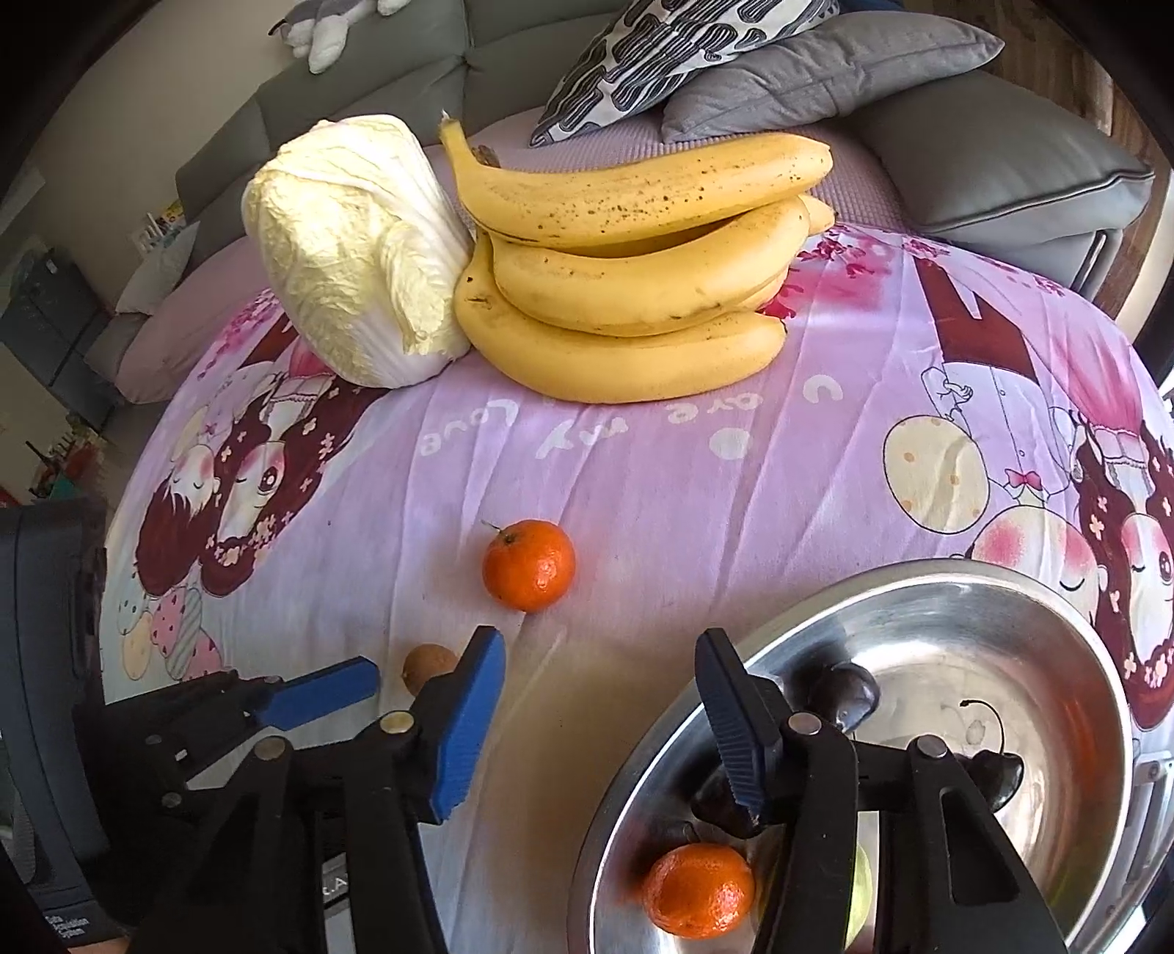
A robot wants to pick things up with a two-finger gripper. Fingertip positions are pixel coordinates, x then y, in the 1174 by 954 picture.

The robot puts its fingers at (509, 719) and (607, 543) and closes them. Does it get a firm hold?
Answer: No

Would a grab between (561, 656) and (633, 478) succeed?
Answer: No

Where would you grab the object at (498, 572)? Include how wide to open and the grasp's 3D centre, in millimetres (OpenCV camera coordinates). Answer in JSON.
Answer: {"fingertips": [[485, 625], [586, 520]], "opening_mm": 58, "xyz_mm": [-24, 22, 178]}

